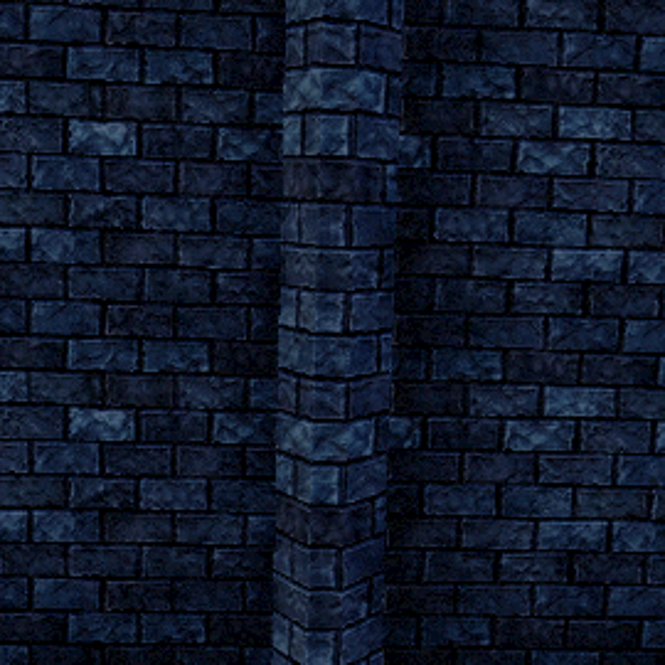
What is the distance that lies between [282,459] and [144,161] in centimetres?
172

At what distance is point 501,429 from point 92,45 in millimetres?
2918

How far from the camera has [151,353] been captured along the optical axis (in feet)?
14.3

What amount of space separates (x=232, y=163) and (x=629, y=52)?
2155 mm

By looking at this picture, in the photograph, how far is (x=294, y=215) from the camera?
136 inches

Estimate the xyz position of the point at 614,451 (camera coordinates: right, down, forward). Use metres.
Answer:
(1.56, 0.65, 4.20)

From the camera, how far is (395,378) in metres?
4.26

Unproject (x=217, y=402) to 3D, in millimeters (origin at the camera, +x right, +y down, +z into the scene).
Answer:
(-574, 356, 4379)

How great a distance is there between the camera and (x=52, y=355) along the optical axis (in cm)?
442

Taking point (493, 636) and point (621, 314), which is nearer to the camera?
point (621, 314)

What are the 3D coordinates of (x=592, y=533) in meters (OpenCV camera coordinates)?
(1.46, 1.10, 4.29)

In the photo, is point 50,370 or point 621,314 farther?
point 50,370

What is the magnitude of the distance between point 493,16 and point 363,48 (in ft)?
3.54

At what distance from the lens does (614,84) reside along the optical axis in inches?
153

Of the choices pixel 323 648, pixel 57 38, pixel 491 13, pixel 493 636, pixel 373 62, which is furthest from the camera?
pixel 493 636

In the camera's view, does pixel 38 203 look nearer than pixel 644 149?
No

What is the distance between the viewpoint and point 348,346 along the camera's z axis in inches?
134

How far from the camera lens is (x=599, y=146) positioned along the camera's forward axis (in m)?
3.95

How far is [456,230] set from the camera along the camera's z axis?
4095 millimetres

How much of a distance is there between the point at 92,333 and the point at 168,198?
0.82 metres

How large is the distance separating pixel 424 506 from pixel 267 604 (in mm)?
1017

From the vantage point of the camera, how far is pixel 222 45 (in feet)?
13.4

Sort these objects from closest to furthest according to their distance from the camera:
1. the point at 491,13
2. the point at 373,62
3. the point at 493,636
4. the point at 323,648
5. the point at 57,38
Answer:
1. the point at 373,62
2. the point at 323,648
3. the point at 491,13
4. the point at 57,38
5. the point at 493,636
